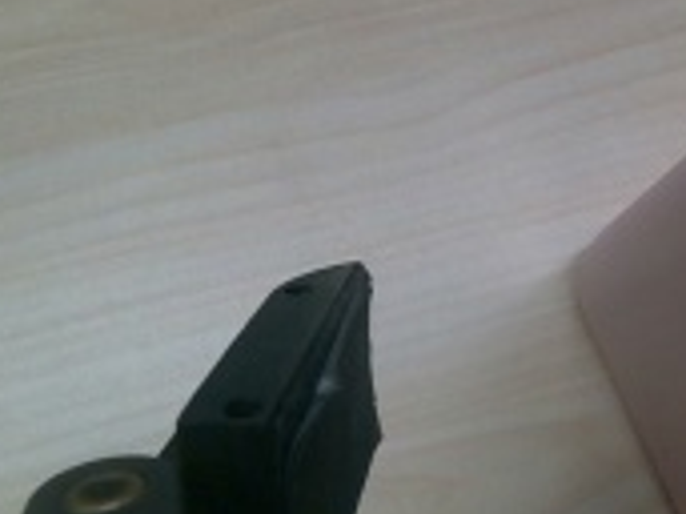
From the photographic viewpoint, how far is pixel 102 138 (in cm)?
27.0

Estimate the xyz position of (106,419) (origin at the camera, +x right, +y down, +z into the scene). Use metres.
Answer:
(-0.063, 0.045, 0.254)

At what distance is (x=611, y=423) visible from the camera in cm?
25.6

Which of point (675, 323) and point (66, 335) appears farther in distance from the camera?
point (66, 335)

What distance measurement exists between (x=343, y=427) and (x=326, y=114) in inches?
7.62

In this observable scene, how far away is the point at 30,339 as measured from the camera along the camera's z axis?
25.8cm

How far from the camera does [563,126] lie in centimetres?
27.6

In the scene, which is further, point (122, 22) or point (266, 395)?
point (122, 22)

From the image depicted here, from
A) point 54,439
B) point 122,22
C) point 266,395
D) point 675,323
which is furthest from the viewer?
point 122,22

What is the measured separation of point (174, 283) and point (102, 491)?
0.193m

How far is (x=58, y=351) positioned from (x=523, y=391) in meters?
0.132

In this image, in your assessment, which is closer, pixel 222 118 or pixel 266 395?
pixel 266 395

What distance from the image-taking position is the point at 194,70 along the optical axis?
0.275 meters

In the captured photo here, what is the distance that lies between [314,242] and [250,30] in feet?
0.229

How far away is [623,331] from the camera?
0.772 feet

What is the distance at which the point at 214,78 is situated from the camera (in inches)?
10.82

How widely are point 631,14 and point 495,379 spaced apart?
13.3cm

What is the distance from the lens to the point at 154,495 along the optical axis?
70 mm

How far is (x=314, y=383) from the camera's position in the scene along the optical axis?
0.084 metres

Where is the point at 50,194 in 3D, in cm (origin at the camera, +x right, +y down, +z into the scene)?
(-8.1, -1.7, 26.6)

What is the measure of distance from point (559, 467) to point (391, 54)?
0.455ft

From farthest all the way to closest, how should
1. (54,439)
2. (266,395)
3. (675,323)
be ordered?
(54,439) → (675,323) → (266,395)

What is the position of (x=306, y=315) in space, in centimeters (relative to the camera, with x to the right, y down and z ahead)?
(-0.3, 0.6, 9.3)
